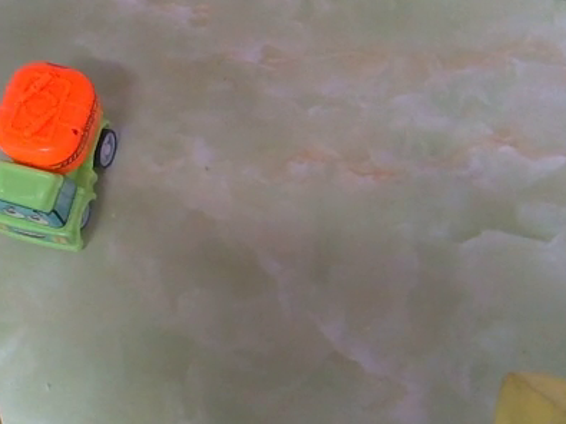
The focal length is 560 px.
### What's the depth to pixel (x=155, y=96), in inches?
7.3

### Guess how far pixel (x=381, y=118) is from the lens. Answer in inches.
7.3

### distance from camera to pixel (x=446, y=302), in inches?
6.7

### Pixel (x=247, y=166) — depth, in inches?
7.1

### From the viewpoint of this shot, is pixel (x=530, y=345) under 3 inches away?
no

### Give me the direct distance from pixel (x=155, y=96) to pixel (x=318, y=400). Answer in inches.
4.3

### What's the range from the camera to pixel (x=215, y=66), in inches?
7.5

